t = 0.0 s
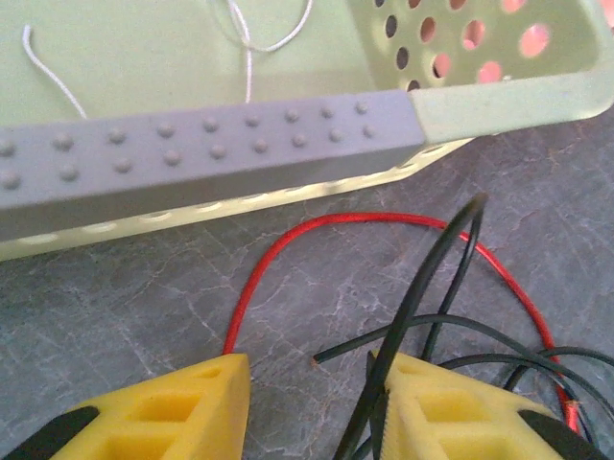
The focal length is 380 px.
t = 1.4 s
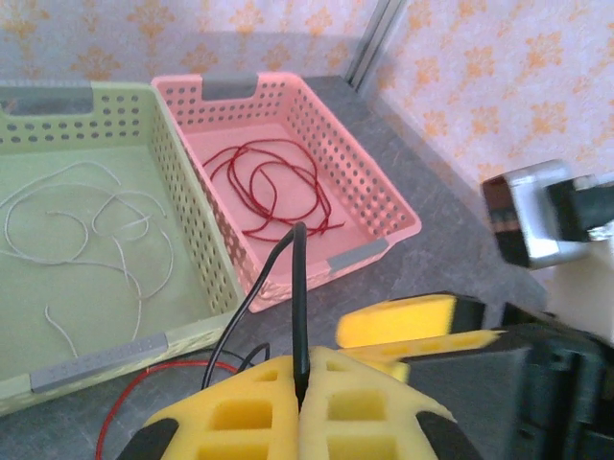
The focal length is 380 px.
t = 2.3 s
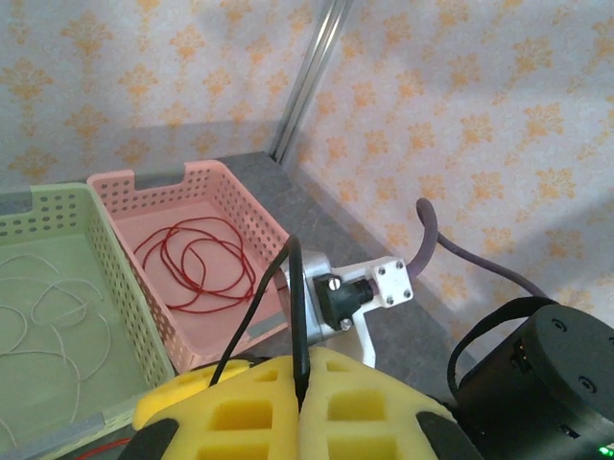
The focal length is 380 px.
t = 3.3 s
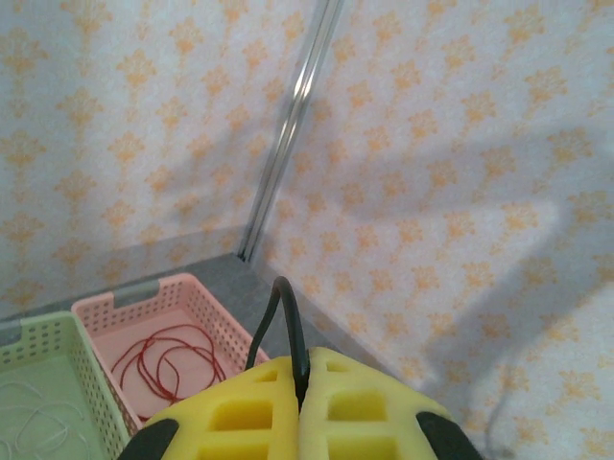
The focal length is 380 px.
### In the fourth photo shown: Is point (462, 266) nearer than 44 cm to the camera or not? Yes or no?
No.

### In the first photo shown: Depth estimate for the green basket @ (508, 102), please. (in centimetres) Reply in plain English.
Approximately 7.5 cm.

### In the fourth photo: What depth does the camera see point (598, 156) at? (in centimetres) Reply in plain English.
Roughly 52.4 cm from the viewpoint.

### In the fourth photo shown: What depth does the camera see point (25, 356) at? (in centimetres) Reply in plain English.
Point (25, 356) sits about 52.7 cm away.

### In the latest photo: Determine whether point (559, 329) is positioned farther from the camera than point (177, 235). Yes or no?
No.

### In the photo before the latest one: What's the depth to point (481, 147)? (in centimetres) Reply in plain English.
Looks like 60.8 cm.

